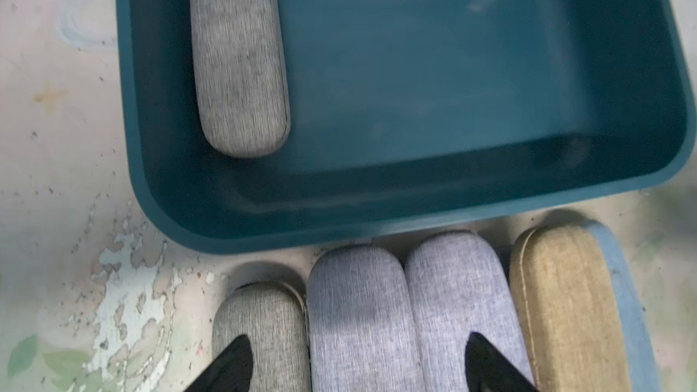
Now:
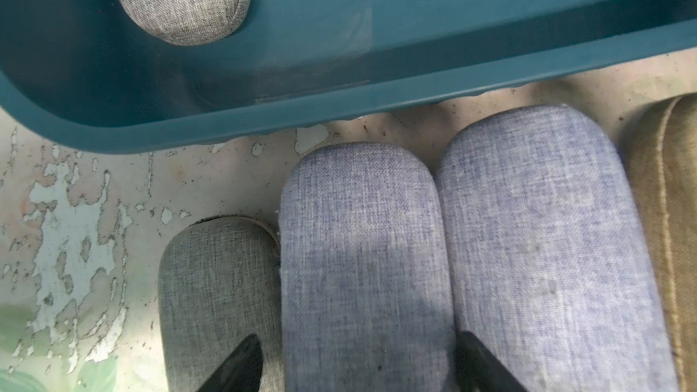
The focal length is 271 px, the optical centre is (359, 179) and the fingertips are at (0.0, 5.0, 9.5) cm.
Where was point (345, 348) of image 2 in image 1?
[353, 382]
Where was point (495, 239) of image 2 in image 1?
[444, 315]
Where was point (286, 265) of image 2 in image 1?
[314, 332]
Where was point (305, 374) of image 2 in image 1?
out of view
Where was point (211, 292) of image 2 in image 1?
[257, 341]
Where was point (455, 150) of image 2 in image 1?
[417, 256]
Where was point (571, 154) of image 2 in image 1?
[479, 263]
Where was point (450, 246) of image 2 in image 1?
[417, 318]
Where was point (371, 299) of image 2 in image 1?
[367, 350]
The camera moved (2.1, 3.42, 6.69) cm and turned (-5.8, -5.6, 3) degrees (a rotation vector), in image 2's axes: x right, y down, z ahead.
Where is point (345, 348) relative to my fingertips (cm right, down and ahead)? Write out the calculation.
Same point in image 1: (353, 382)
Lens distortion: small
Without the rotation = (353, 382) rotated by (5.8, 5.6, -3) degrees = (388, 342)
Shift in x = 388 - 345 = 43 px
Pixels from centre = 388 - 359 = 29 px
Depth = (focal length · move right - pixels from centre · move ahead) / shift = (271 · 2.1 - 29 · 6.69) / 43 = (569.1 - 194.01) / 43 = 375.09 / 43 = 8.7 cm
Right of the camera ≈ -0.5 cm
Down from the camera ≈ 5.1 cm
From the fingertips = (right, down, depth) - fingertips = (-0.5, 5.1, 8.7) - (0.0, 5.0, 9.5) = (-0.5, 0.1, -0.8) cm
Between the fingers? yes
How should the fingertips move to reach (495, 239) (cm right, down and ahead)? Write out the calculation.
Same point in image 1: (444, 315)
Lens distortion: small, but non-square pixels can throw off triangulation
Depth by eye ≈ 9.0 cm
Right of the camera = (x - centre x) · depth / focal length = (495 - 359) · 9.0 / 271 = 4.5 cm
Down from the camera = (y - centre y) · depth / focal length = (239 - 179) · 9.0 / 271 = 2.0 cm
From the fingertips = (right, down, depth) - fingertips = (4.5, 2.0, 9.0) - (0.0, 5.0, 9.5) = (4.5, -3.0, -0.5) cm
Between the fingers? no
